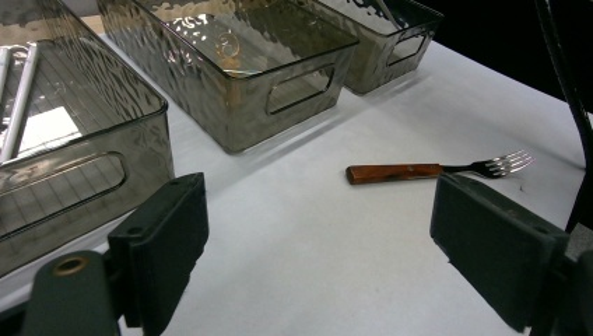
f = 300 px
Give the 3D distance separating the point at (523, 189) and the point at (132, 262).
1) 71.2cm 2) 36.1cm
Answer: 2
Check if the point at (459, 137) is closer to camera than the point at (14, 272).
1) No 2) Yes
Answer: 1
Figure out whether the point at (241, 262) or the point at (523, 189) is nearer the camera.
1) the point at (523, 189) 2) the point at (241, 262)
Answer: 2
Which one is deeper in the image, the point at (132, 262) or the point at (127, 100)?
1) the point at (132, 262) 2) the point at (127, 100)
Answer: 2
Work out how far the point at (508, 142) is from the camera's viewpoint.
1) 69.7cm 2) 36.1cm 3) 258.7cm 4) 134.3cm
Answer: 2
I want to know how far the point at (127, 100) is from the point at (459, 137).
1) 292.4cm 2) 69.2cm 3) 142.3cm 4) 33.7cm
Answer: 4
Distance of the point at (14, 272) relative to the point at (241, 262)?
1) 26.4cm 2) 12.8cm
Answer: 2
